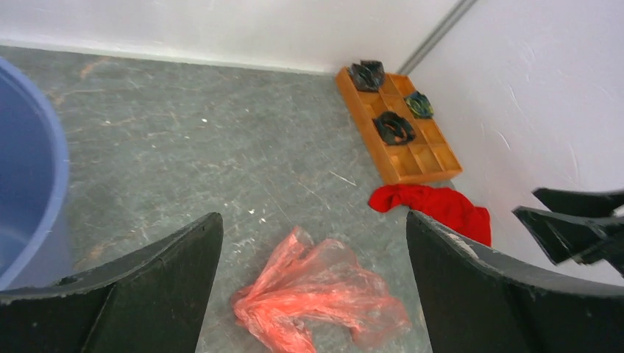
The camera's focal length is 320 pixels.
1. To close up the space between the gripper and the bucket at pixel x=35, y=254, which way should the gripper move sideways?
Left.
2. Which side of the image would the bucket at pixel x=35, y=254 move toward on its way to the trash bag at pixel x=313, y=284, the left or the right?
Right.
